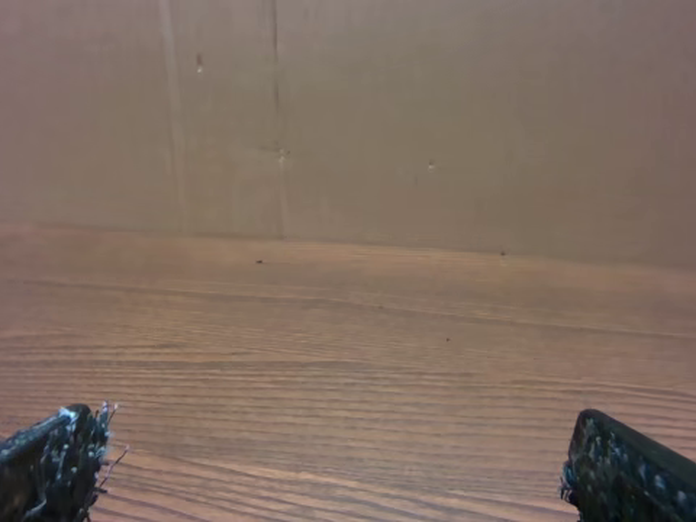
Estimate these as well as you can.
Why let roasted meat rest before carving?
Resting helps the meat keep its juices when it is cut.
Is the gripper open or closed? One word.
Open.
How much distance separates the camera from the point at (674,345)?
~43.5 centimeters
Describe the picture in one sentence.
Two dark, frayed gripper fingers sit at the lower corners above an otherwise empty brown wood-grain surface, with a plain brown panel behind it.
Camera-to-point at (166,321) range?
~46.7 centimeters
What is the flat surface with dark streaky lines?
It is a wood-grain surface, like a tabletop.
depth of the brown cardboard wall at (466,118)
~56.2 centimeters
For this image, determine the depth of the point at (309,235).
~64.9 centimeters
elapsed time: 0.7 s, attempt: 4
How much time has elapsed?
The elapsed time is 0.7 seconds.
